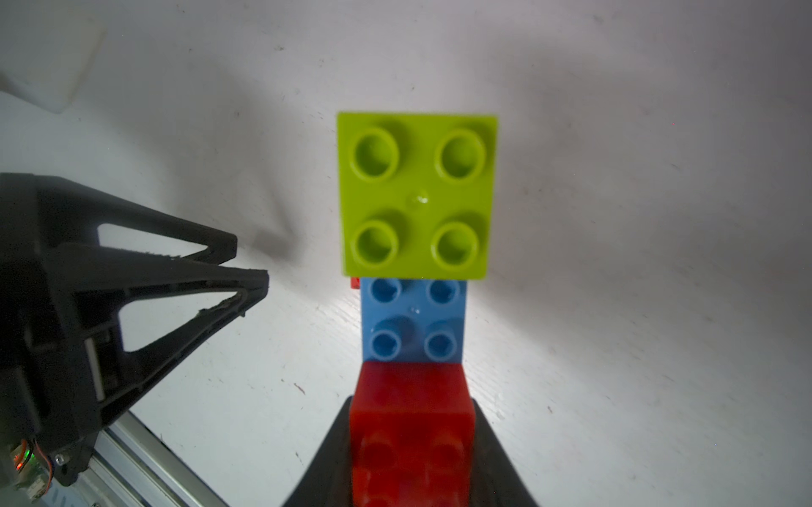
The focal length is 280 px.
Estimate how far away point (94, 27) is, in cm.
19.2
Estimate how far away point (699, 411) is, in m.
0.13
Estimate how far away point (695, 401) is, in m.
0.13
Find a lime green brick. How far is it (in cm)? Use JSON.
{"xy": [415, 162], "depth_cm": 5.7}
